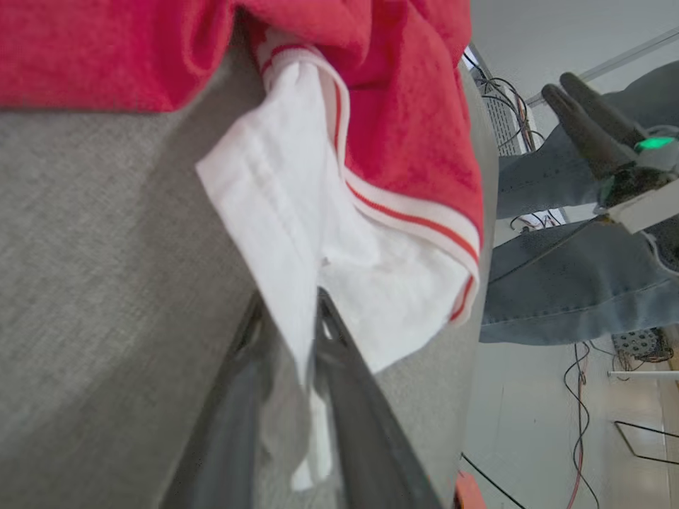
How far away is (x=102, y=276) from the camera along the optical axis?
0.08 meters

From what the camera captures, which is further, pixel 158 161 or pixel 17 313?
pixel 158 161

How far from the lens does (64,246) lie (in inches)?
3.04

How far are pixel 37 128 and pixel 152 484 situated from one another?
0.312 feet

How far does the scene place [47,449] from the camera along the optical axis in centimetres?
6.8

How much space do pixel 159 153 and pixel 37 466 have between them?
8.4 centimetres

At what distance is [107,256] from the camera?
84mm

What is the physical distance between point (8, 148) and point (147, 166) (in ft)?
0.11

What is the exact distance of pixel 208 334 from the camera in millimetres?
99

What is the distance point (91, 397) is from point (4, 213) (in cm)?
4.8

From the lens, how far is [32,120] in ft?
0.25

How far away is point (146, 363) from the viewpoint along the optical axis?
0.09 metres

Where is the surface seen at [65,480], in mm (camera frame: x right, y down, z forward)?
(-61, 51, 70)

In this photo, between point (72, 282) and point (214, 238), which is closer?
point (72, 282)

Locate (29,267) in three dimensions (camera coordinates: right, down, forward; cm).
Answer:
(-7.2, 0.3, 7.2)

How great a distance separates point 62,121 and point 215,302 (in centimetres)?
6.5

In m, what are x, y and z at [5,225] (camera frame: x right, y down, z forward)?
(-0.077, -0.007, 0.070)

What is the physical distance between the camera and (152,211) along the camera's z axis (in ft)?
0.31

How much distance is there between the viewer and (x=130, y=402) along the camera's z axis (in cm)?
8.2

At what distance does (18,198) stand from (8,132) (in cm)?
1.7
